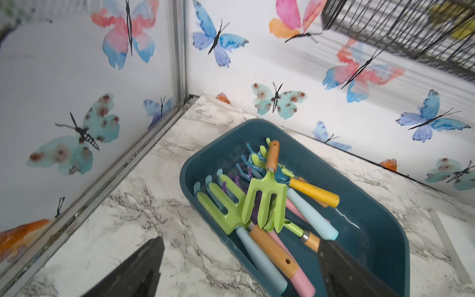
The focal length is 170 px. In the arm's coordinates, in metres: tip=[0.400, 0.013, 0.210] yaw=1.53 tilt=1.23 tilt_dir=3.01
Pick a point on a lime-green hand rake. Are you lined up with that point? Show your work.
Lime-green hand rake: pixel (265, 198)
Spot straight below the gripper: (207, 288)
Offset right in the picture ~ 0.083 m
Offset up in the picture ~ 0.118 m
Picture right, in the arm's axes = (cos(yaw), sin(yaw)) = (cos(1.53), sin(1.53)) = (0.041, 0.999)
Picture up, in the arm's axes = (-sin(yaw), cos(yaw)) = (-0.999, 0.041)
Move = offset right * picture right + offset up * picture up = 0.083 * (0.041, 0.999) + 0.118 * (-0.999, 0.041) = (-0.114, 0.088) m
Goal = tip + move = (0.400, 0.013) + (-0.114, 0.088) = (0.286, 0.101) m
Distance to move = sqrt((-0.114)**2 + 0.088**2) = 0.144 m
Lined up (within 0.02 m)? 0.144 >= 0.02, so no
